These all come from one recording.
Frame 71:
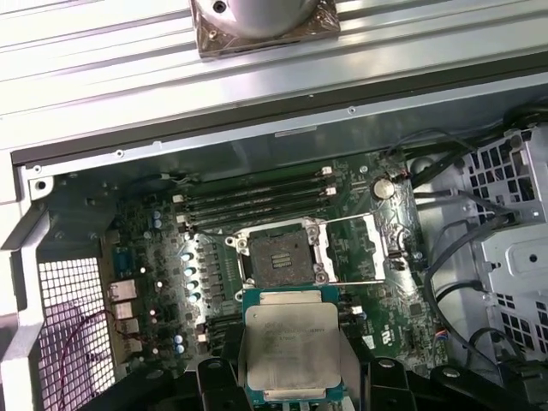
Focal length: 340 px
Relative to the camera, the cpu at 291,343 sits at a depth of sixteen centimetres.
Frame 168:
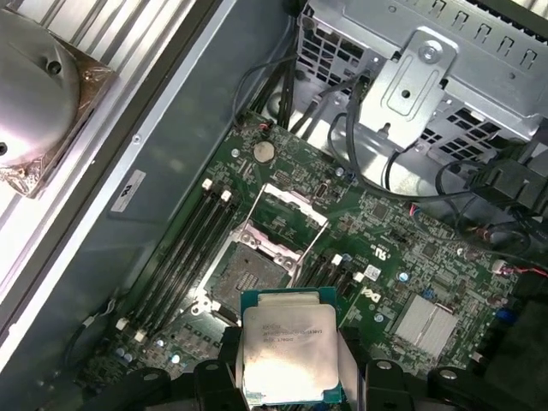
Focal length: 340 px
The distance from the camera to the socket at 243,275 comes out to thirty-two centimetres.
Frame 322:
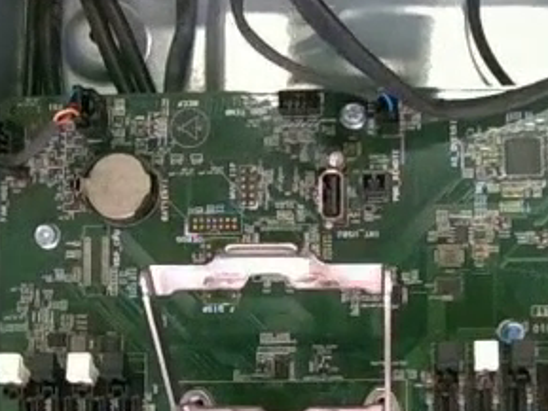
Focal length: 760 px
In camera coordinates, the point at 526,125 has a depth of twenty-three centimetres.
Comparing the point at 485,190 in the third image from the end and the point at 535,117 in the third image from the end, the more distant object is the point at 485,190 in the third image from the end.
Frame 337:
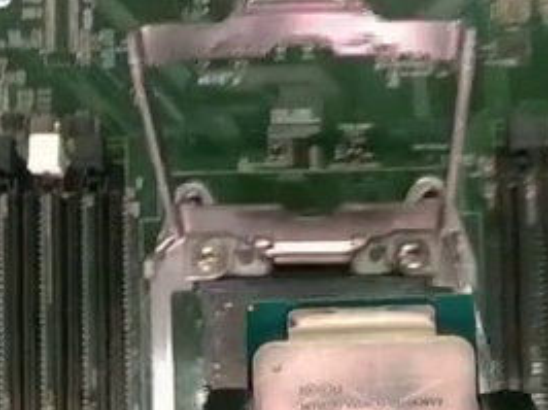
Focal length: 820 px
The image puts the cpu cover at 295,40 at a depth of nineteen centimetres.
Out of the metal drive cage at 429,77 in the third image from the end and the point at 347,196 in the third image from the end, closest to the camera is the metal drive cage at 429,77 in the third image from the end.
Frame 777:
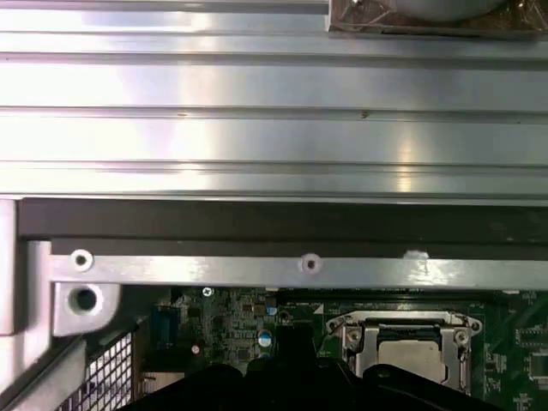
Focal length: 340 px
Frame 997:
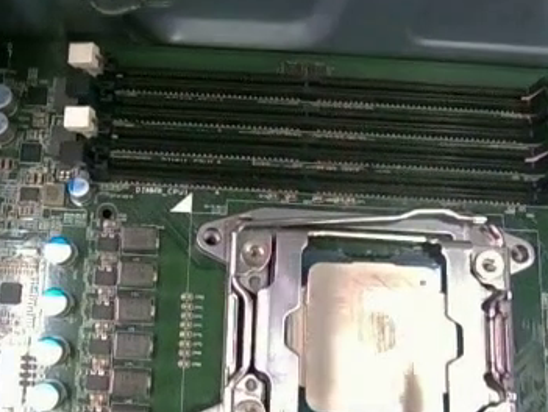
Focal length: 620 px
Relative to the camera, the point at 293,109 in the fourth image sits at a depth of nineteen centimetres.
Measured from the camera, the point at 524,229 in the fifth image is seven centimetres away.
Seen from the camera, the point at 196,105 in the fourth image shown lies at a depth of nineteen centimetres.
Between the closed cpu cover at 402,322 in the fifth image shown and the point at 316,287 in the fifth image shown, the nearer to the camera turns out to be the point at 316,287 in the fifth image shown.
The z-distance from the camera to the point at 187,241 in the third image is twenty-four centimetres.
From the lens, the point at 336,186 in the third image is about twenty-two centimetres away.
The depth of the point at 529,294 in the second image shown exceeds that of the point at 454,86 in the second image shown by five centimetres.
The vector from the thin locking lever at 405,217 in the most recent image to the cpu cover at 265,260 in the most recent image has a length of five centimetres.
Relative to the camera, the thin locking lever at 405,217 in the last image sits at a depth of nineteen centimetres.
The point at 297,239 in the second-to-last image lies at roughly seven centimetres from the camera.
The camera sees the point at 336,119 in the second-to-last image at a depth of twenty-five centimetres.
